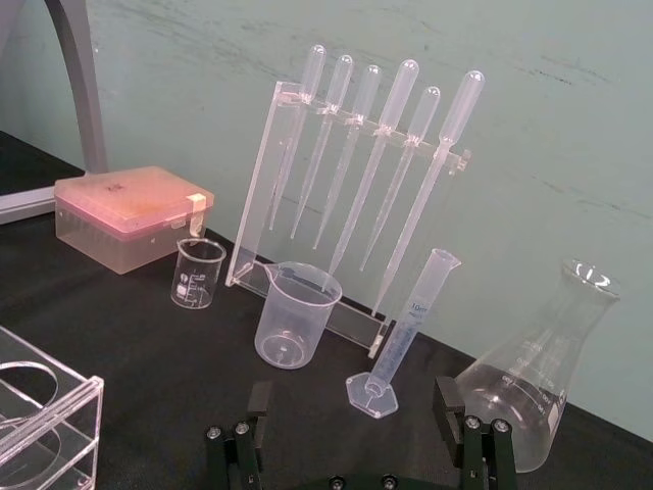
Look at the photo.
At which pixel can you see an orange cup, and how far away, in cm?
I can't answer that: there isn't an orange cup in the photo.

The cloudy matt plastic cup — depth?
The z-distance from the camera to the cloudy matt plastic cup is 28.8 centimetres.

